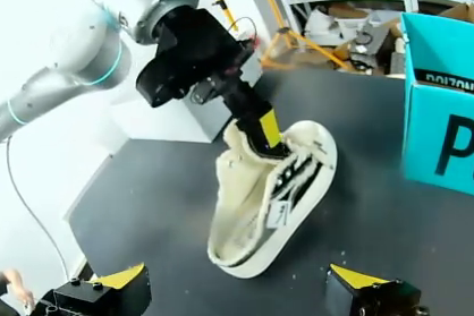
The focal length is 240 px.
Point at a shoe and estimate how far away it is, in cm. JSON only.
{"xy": [267, 201], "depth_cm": 26.0}
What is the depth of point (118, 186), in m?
0.591
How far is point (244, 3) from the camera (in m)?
1.821
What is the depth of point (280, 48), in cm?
212.3
